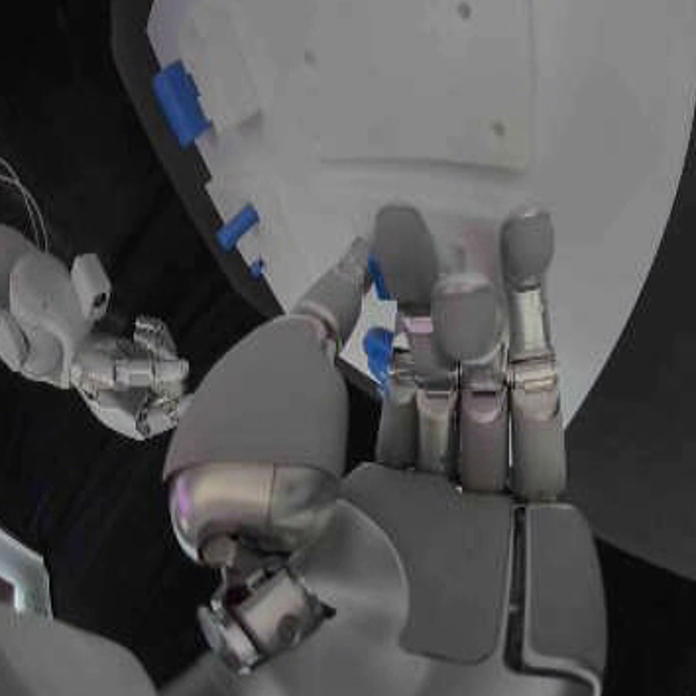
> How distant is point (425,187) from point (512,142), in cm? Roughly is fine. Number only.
4
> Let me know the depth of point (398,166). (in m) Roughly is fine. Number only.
0.11
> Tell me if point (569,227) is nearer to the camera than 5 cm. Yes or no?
no
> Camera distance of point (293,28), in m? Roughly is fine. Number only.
0.08
